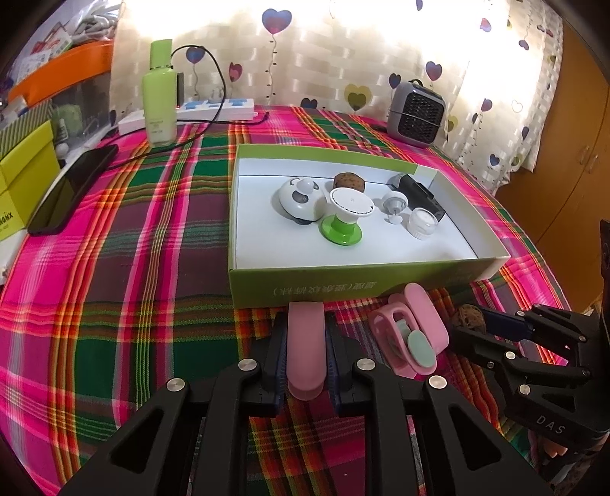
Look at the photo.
[INFO] further back: the black block located at 418,193 or the plaid cloth located at 134,267: the black block
[INFO] further back: the open pink holder located at 408,336 or pixel 178,270: pixel 178,270
[INFO] further back: the green-footed knob located at 343,218 or the green box located at 343,284: the green-footed knob
[INFO] further back: pixel 242,388 or the pink case located at 306,345: the pink case located at 306,345
[INFO] further back: pixel 313,371 or pixel 222,285: pixel 222,285
[INFO] further back: pixel 256,308 or pixel 419,387: pixel 256,308
[INFO] pixel 236,308 range from camera: 13 cm
